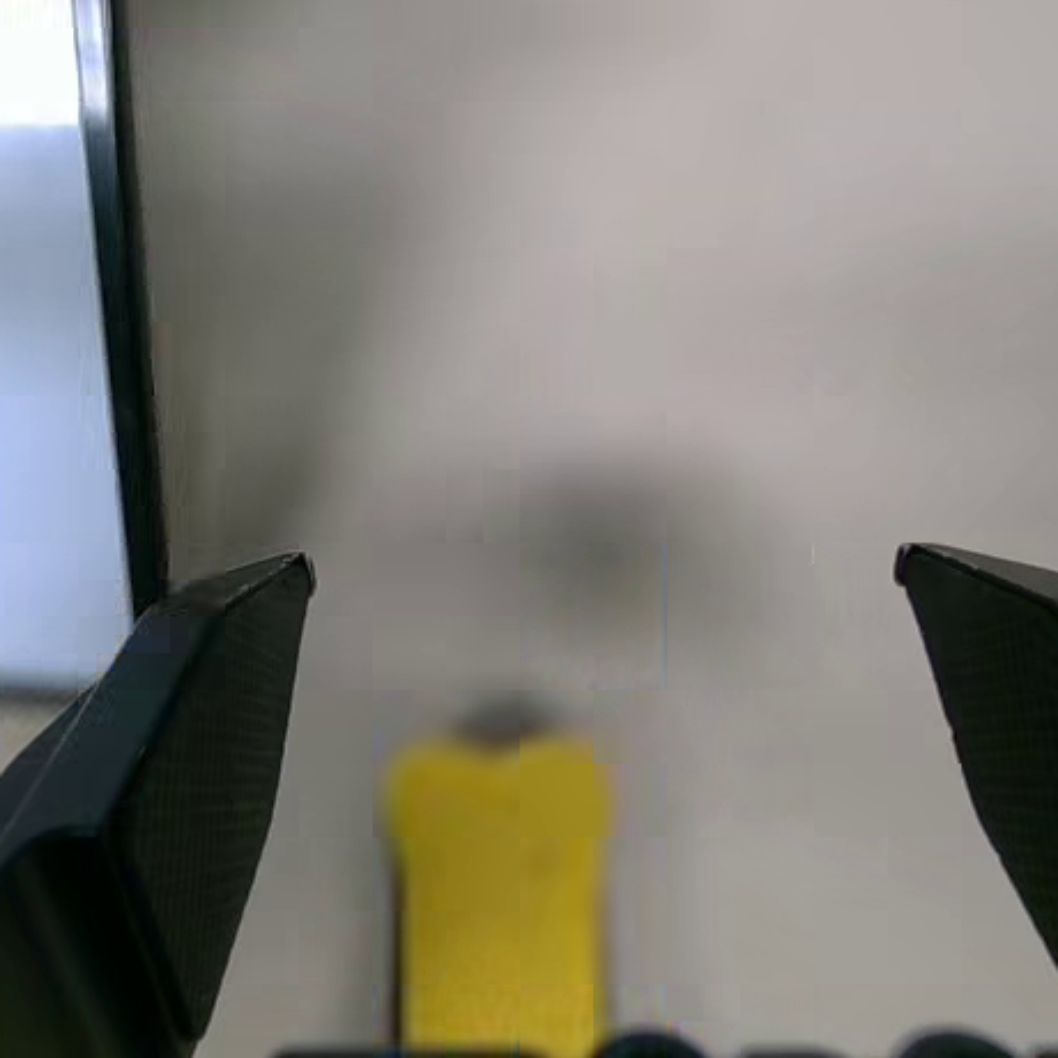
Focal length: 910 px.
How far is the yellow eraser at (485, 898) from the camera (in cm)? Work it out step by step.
Actual size ~ 3.2 cm
Edge pixels: (401, 898), (601, 898)
Apparent size = 601 - 401 = 200 px
Depth = focal length * actual size / apparent size = 910 * 3.2 / 200 = 14.6 cm
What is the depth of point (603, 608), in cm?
15.5
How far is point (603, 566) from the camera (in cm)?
15.5
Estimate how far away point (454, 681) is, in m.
0.16
